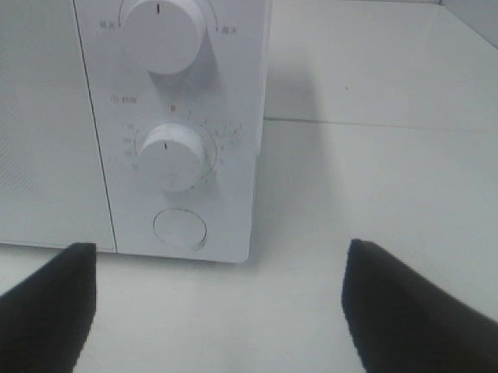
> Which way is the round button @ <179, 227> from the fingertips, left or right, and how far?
2.4 cm left.
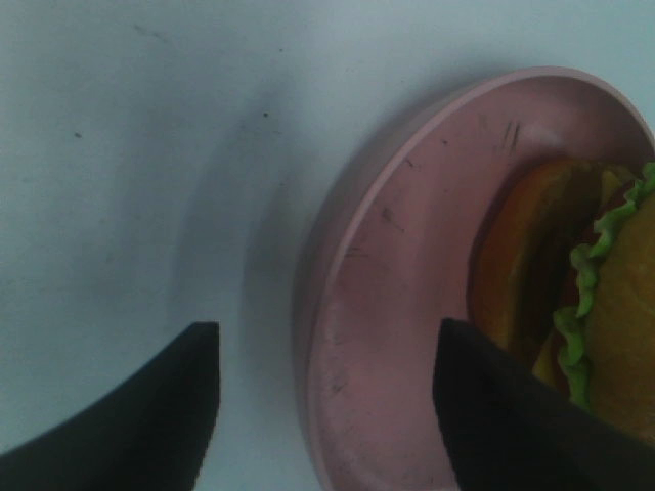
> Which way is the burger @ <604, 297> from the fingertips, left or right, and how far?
8.5 cm right.
